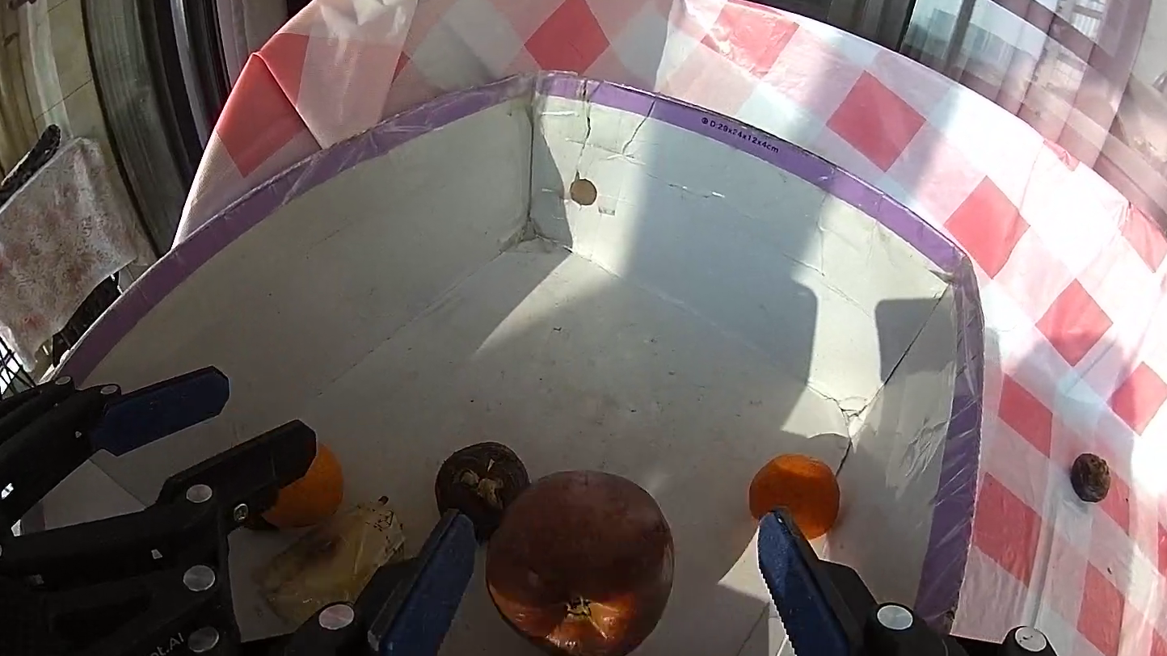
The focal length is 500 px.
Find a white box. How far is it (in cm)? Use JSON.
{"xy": [952, 422], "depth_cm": 12.6}
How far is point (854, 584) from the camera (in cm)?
8.6
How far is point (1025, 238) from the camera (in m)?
0.26
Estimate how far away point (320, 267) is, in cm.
20.3
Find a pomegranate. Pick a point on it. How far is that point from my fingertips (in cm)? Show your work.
Where the fingertips would meet: pixel (622, 530), depth ≈ 12.9 cm
Pomegranate: pixel (580, 564), depth ≈ 13.6 cm
Ahead = object depth - fingertip depth = 13.6 - 12.9 = 0.7 cm
Right of the fingertips ≈ -1.2 cm
Down from the fingertips ≈ 1.2 cm
Distance = √(ahead² + right² + down²) = √(0.7² + (-1.2)² + 1.2²) = 1.8 cm
